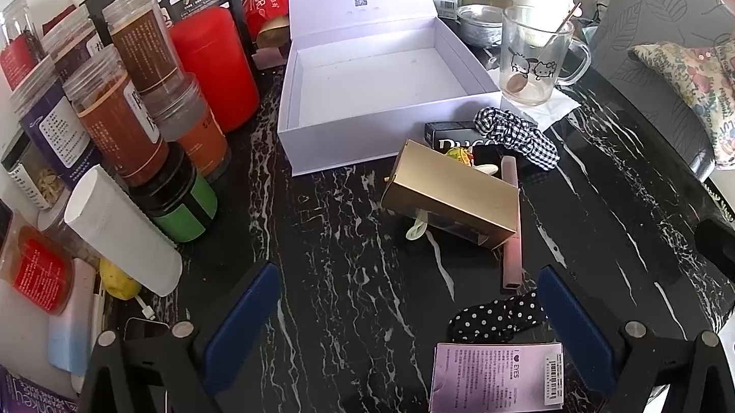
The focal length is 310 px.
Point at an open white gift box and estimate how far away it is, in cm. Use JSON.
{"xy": [376, 91], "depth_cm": 39.1}
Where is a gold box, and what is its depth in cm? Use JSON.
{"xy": [451, 202], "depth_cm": 21.4}
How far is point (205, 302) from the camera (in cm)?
21.6
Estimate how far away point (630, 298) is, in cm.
19.9
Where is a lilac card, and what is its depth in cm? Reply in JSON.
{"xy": [496, 377], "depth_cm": 16.2}
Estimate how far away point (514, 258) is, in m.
0.225
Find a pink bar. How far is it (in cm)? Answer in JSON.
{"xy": [512, 264], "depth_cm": 22.2}
